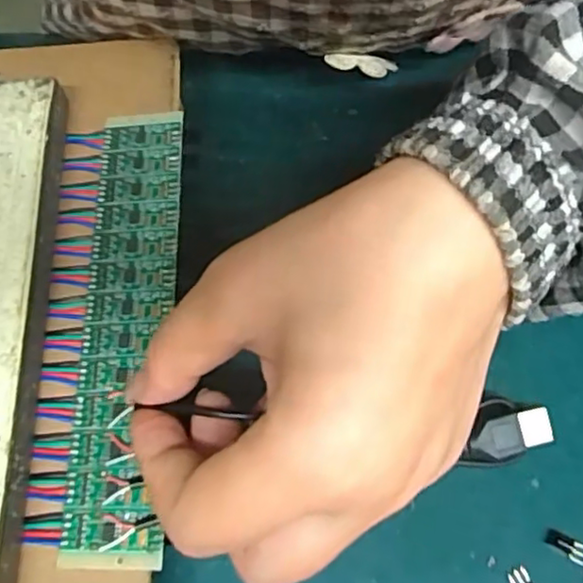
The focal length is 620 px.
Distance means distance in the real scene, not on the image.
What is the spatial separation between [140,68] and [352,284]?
164mm

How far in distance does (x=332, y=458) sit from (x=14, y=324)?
0.12 metres

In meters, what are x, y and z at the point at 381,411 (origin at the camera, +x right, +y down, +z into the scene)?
(0.020, 0.027, 0.148)

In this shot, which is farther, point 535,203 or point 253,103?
point 253,103

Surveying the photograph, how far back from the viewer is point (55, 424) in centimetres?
20.8

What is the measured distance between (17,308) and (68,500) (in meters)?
0.06

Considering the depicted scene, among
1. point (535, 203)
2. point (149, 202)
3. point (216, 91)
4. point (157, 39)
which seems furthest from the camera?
point (216, 91)

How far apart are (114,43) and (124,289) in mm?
119

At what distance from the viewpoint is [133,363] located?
8.44 inches

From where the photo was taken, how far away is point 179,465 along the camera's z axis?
0.567ft

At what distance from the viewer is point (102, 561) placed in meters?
0.19

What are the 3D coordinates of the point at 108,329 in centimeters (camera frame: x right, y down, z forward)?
(-6.5, 1.3, 21.9)

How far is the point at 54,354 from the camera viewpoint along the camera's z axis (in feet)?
0.71

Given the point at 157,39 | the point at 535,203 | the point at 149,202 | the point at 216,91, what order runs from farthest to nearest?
the point at 216,91 → the point at 157,39 → the point at 149,202 → the point at 535,203

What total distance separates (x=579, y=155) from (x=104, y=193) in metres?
0.16

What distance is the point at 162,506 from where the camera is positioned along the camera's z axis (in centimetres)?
16.7

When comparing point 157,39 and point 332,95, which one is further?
point 332,95

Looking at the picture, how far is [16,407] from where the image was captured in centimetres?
19.3

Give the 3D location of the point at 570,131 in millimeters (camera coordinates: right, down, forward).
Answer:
(69, -41, 161)

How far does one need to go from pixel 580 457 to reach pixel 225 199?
0.17m

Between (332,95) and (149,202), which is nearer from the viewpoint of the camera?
(149,202)

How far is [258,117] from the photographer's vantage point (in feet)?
0.96

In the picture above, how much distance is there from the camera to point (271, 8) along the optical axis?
211 millimetres
